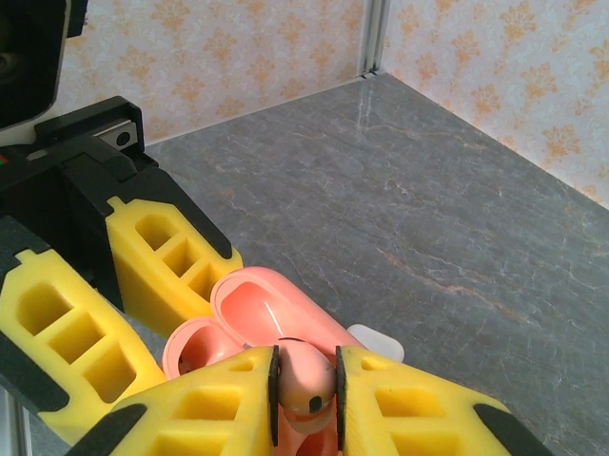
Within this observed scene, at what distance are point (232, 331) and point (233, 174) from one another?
0.471 metres

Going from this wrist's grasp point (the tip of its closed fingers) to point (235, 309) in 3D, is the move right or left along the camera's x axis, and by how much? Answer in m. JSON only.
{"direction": "left", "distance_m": 0.020}

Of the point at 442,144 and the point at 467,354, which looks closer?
the point at 467,354

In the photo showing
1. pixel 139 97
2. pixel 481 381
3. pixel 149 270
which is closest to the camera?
pixel 149 270

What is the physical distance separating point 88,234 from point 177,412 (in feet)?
0.259

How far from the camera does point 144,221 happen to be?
112 mm

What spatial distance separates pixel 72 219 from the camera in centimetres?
12.0

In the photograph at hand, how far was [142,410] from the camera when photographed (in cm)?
6.1

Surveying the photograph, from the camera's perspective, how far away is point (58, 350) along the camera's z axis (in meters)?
0.089

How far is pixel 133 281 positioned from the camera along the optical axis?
0.384 feet

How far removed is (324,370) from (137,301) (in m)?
0.074

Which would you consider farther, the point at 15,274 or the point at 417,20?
the point at 417,20

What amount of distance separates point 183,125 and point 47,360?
67.8 centimetres

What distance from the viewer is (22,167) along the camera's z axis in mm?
104

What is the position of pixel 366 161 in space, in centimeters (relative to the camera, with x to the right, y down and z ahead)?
(9.0, -9.7, 57.2)

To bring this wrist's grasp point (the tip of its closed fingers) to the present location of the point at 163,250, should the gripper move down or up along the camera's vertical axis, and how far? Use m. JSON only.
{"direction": "up", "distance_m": 0.028}

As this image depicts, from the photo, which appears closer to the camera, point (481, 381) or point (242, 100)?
point (481, 381)

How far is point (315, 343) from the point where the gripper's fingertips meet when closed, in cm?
0.6

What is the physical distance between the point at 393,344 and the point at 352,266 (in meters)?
0.110

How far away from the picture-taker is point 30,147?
0.389 feet

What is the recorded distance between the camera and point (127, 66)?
23.08 inches

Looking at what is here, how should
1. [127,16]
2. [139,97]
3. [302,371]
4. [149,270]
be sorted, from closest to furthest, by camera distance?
[302,371], [149,270], [127,16], [139,97]

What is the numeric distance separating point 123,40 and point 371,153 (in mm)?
417

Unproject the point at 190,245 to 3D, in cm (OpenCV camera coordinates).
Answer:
(-3.7, 0.7, 11.7)

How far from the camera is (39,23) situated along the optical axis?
0.309ft

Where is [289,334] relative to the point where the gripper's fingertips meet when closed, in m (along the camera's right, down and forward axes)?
(-0.005, -0.005, 0.008)

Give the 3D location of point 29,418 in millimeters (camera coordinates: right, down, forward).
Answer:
(-249, 173, 329)
